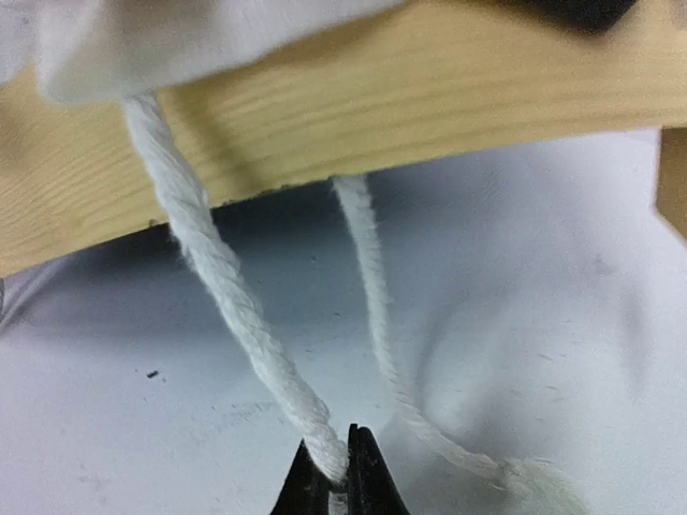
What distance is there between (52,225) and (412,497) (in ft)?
0.503

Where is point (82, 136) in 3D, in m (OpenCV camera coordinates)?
(-0.054, -0.026, 0.063)

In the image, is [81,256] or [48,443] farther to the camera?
[81,256]

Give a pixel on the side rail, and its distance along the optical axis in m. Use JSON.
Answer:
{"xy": [354, 107], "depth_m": 0.054}

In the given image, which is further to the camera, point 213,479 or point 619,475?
point 213,479

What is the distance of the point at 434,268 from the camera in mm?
219

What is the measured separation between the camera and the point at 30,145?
0.215ft

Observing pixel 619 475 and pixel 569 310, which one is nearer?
pixel 619 475

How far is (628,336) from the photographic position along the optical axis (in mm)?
150

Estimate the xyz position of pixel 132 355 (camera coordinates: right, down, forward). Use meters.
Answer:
(-0.130, 0.062, 0.206)

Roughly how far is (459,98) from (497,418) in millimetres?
139

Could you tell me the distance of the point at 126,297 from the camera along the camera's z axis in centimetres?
25.5

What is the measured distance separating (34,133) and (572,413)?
212 mm

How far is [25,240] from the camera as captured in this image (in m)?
0.085

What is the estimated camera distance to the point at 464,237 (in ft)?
0.771

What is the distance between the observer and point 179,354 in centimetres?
20.1

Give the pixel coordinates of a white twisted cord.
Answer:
(220, 284)

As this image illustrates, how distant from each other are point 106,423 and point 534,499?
0.215m

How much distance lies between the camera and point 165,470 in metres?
0.144
